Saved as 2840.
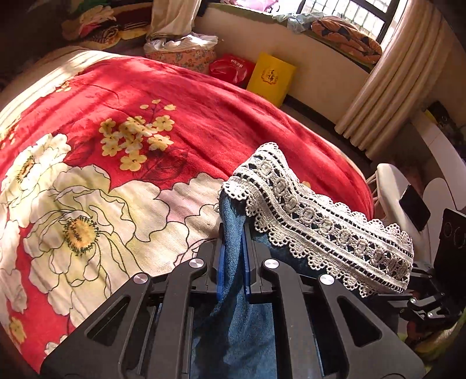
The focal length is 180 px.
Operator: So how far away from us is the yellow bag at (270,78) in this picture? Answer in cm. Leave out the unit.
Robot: 109.7
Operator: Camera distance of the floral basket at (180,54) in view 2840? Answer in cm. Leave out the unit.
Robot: 96.3
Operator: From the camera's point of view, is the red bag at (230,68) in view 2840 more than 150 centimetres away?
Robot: Nope.
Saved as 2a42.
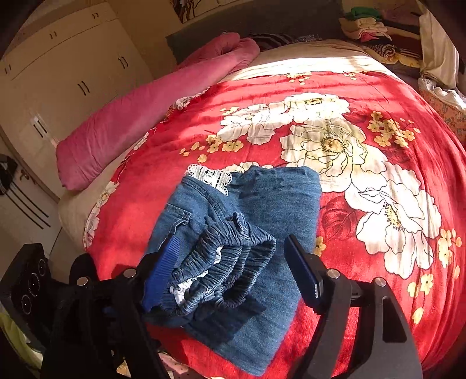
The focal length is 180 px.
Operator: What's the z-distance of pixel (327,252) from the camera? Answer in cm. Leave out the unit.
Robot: 15.5
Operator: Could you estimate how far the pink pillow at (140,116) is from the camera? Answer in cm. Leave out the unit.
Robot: 61.6
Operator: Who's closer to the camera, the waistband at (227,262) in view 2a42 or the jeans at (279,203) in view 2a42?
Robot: waistband
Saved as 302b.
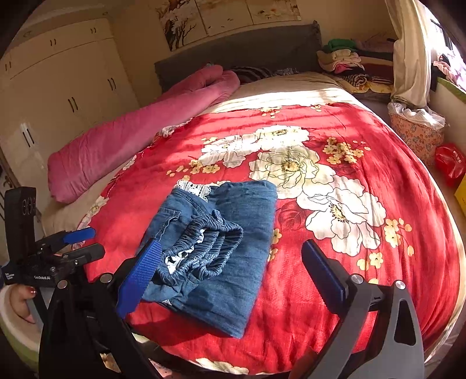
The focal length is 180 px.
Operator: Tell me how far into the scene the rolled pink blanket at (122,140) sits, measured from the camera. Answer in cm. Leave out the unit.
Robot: 66.6
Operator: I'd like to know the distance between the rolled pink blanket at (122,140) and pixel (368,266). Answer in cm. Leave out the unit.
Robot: 88.7
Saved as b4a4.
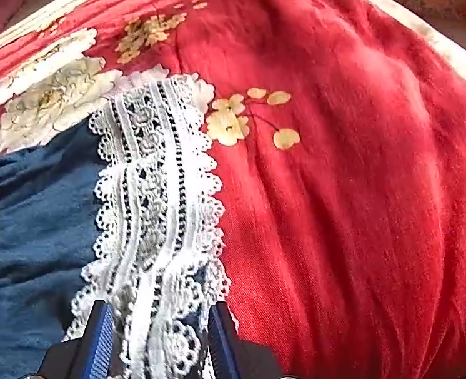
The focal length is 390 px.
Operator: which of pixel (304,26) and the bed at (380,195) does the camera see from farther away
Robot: pixel (304,26)
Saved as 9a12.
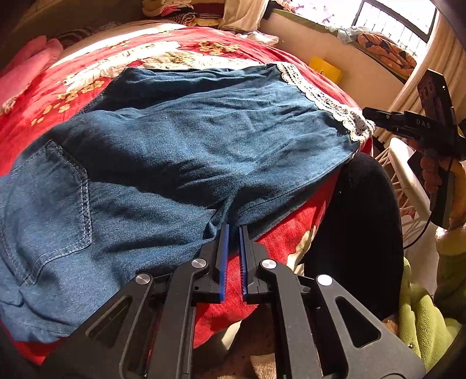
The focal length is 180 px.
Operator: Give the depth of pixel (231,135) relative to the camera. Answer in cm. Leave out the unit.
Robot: 15.2
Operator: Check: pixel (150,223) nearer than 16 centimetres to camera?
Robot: Yep.
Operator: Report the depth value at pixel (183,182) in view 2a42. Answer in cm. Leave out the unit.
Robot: 23.5
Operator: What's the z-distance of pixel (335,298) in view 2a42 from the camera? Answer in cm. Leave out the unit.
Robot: 5.3
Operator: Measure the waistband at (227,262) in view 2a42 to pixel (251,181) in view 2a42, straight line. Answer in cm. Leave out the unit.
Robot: 9.9
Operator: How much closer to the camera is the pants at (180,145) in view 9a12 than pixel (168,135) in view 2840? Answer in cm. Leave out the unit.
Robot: 6.9
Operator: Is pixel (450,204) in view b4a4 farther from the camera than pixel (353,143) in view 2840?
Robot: Nope.
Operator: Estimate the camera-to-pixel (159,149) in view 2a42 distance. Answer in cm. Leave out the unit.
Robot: 43.6
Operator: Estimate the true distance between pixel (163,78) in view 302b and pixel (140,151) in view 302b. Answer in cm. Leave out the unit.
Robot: 193.2
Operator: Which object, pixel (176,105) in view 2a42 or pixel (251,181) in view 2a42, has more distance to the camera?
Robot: pixel (176,105) in view 2a42
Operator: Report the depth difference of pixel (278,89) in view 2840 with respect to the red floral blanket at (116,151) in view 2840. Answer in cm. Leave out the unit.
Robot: 97.8
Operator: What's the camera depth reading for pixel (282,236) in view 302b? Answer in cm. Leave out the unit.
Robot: 23.4
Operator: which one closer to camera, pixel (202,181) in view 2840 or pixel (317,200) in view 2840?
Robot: pixel (317,200) in view 2840
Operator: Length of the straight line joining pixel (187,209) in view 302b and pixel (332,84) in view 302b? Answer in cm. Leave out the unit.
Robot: 123.0
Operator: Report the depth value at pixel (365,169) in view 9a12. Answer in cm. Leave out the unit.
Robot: 21.5
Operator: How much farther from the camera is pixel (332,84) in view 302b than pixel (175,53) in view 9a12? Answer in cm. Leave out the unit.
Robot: 60.4
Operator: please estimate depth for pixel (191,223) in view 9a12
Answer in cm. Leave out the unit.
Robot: 11.6
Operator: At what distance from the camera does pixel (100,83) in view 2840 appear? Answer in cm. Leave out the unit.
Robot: 24.3
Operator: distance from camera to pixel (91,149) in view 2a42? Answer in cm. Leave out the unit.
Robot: 55.1
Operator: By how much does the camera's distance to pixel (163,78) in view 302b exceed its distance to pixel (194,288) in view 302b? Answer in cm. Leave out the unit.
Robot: 178.9
